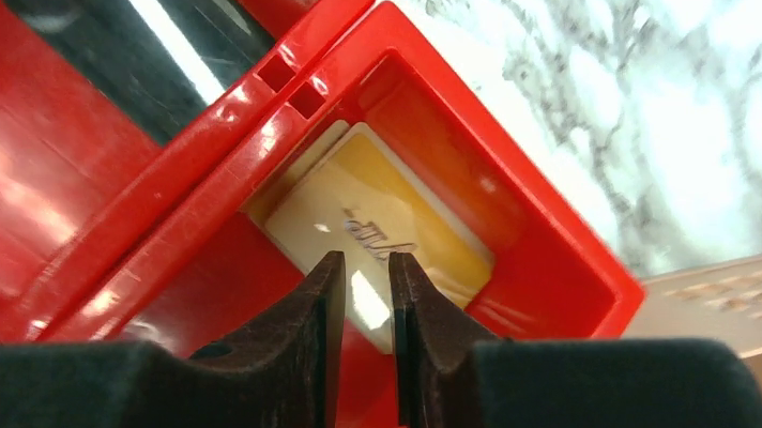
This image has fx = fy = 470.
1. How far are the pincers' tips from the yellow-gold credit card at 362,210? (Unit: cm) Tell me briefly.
4.3 centimeters, roughly.
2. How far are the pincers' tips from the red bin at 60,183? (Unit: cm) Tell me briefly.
11.8 centimeters, roughly.
